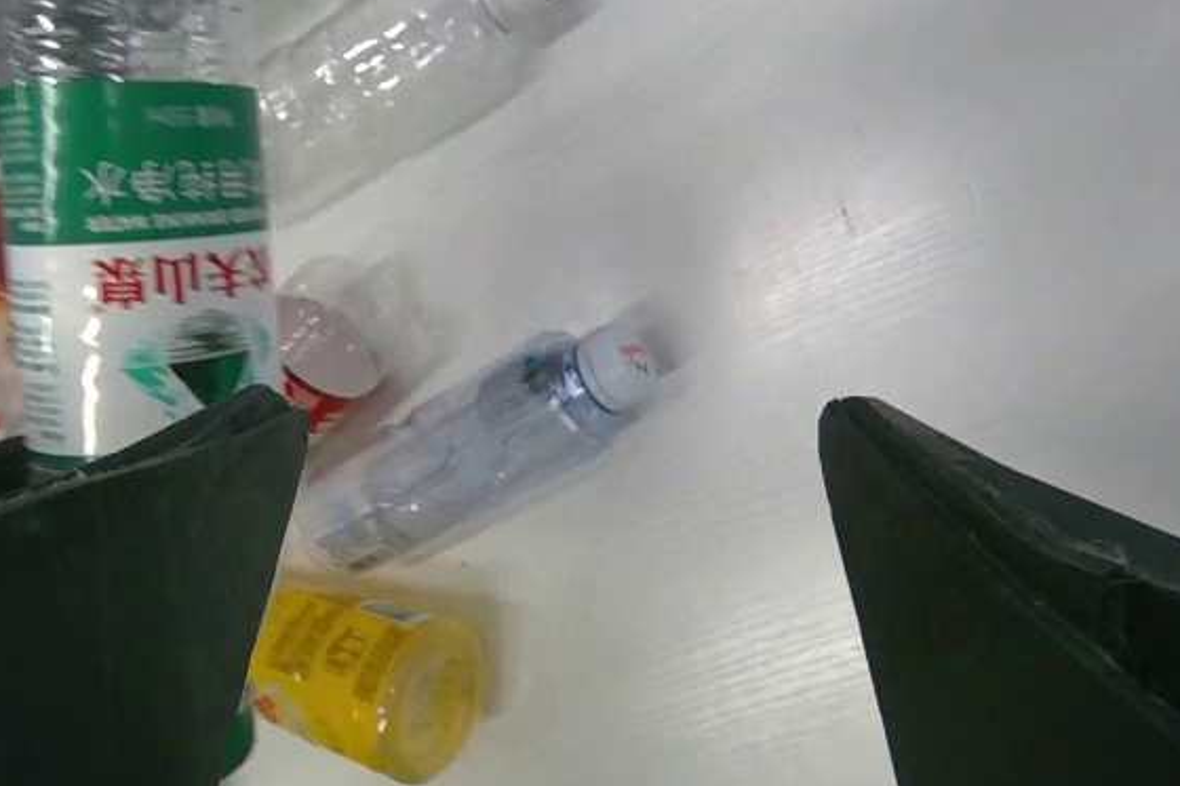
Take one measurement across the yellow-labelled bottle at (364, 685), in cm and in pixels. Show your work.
Real size ≈ 6.2 cm
Edge pixels: (336, 751), (397, 608)
Size in pixels = √((397 − 336)² + (751 − 608)²) = 155 px
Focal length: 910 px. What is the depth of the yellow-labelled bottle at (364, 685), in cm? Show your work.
Distance = focal length × real size / size in pixels = 910 × 6.2 / 155 = 36.4 cm
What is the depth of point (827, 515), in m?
0.357
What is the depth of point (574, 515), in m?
0.409
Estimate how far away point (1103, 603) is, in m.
0.071
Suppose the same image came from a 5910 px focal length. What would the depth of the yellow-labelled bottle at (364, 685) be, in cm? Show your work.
Distance = focal length × real size / size in pixels = 5910 × 6.2 / 155 = 236.4 cm
